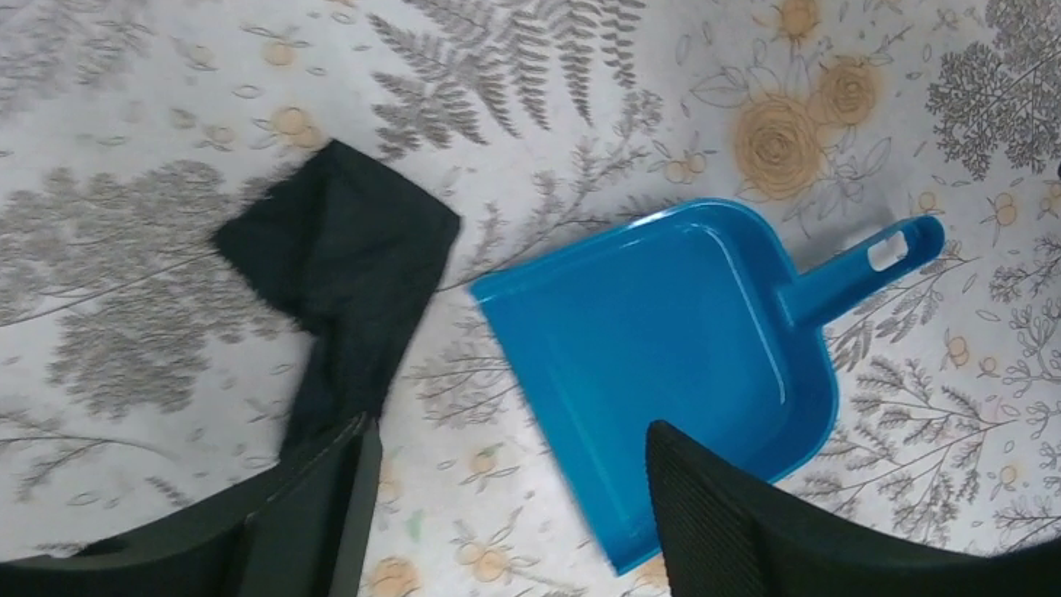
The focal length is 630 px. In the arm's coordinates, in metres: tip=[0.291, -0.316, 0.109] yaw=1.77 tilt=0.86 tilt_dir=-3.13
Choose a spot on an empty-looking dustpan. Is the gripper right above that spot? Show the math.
Empty-looking dustpan: pixel (657, 323)
Going straight down, the gripper lands at: (458, 389)
Offset right in the picture ≈ 0.081 m
Offset up in the picture ≈ 0.026 m
Picture right, in the arm's axes = (cos(yaw), sin(yaw)) = (cos(1.77), sin(1.77)) = (-0.198, 0.980)
Picture up, in the arm's axes = (-sin(yaw), cos(yaw)) = (-0.980, -0.198)
Move = offset right × picture right + offset up × picture up = 0.081 × (-0.198, 0.980) + 0.026 × (-0.980, -0.198) = (-0.042, 0.074) m
Goal = tip + move = (0.291, -0.316) + (-0.042, 0.074) = (0.249, -0.242) m
Distance to move = √((-0.042)² + 0.074²) = 0.085 m
Lined up (within 0.02 m)? 0.085 ≥ 0.02, so no
